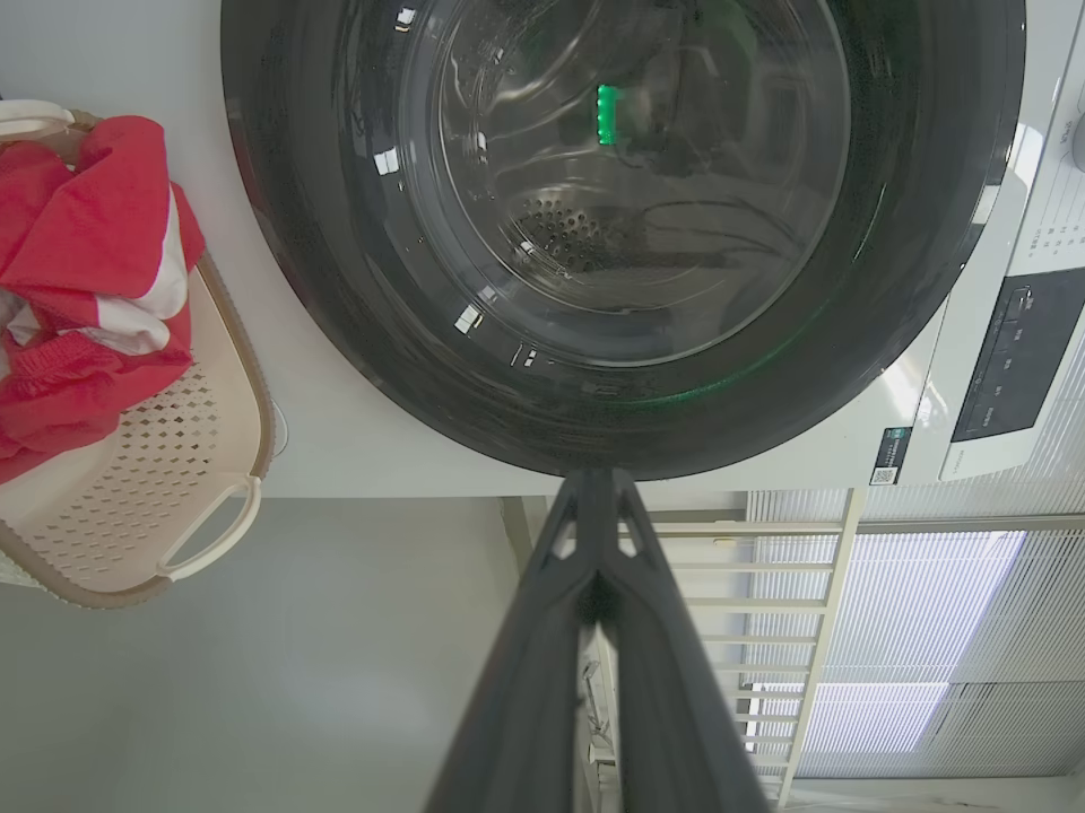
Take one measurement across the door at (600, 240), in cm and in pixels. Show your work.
Real size ~ 47.5 cm
Edge pixels: (277, 240), (974, 240)
Apparent size = 974 - 277 = 697 px
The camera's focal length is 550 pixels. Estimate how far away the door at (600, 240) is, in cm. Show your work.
Depth = focal length * real size / apparent size = 550 * 47.5 / 697 = 37.5 cm
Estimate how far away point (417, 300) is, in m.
0.42
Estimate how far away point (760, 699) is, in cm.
222.5
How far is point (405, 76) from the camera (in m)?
0.38
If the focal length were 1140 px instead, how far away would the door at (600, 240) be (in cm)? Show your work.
Depth = focal length * real size / apparent size = 1140 * 47.5 / 697 = 77.7 cm
